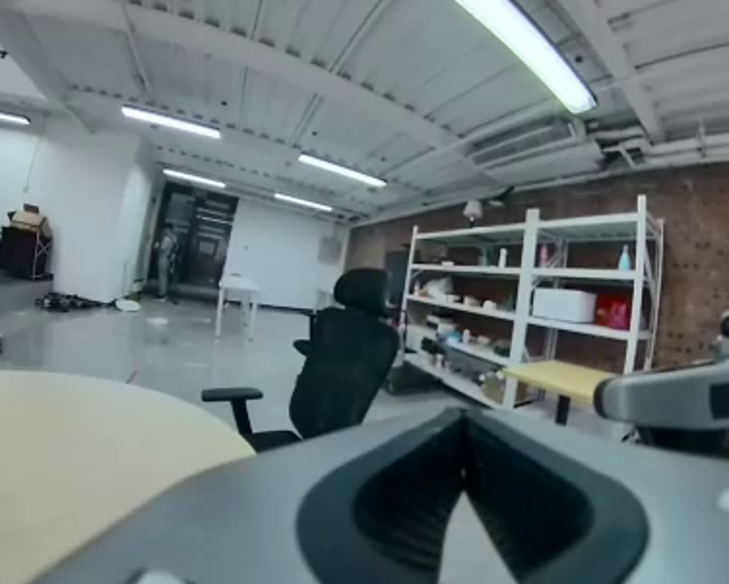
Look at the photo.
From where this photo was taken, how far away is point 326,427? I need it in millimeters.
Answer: 985
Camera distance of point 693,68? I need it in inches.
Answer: 28.7
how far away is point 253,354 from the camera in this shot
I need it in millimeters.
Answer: 3644
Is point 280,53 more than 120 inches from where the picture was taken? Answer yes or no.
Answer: No
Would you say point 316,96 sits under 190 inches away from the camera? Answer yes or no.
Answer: Yes
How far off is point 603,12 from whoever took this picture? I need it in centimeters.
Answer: 78.7
